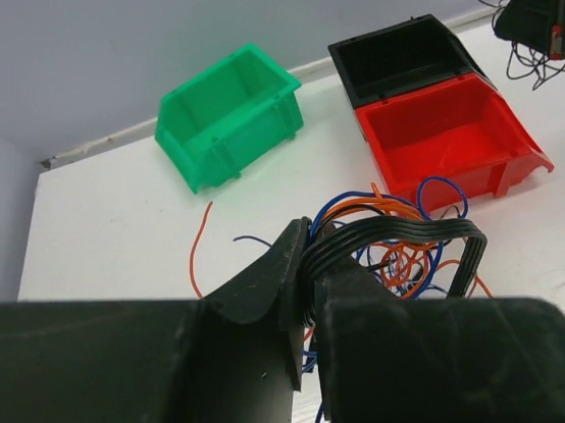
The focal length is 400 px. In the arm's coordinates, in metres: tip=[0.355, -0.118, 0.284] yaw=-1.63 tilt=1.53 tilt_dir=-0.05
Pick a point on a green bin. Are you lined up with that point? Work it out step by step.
Green bin: at (243, 121)
Spot straight below the gripper: (374, 375)
Error right in the picture ≈ -0.124 m
Error up in the picture ≈ 0.257 m
Picture right, in the arm's axes = (cos(yaw), sin(yaw)) = (cos(-1.63), sin(-1.63)) = (-0.059, -0.998)
Picture up, in the arm's axes = (-sin(yaw), cos(yaw)) = (0.998, -0.059)
Move = error right × picture right + error up × picture up = -0.124 × (-0.059, -0.998) + 0.257 × (0.998, -0.059) = (0.264, 0.109) m
Target = tip + move = (0.355, -0.118) + (0.264, 0.109) = (0.619, -0.009) m
Length of the move = √(0.264² + 0.109²) = 0.286 m
Lined up (within 0.02 m)? 0.286 ≥ 0.02, so no
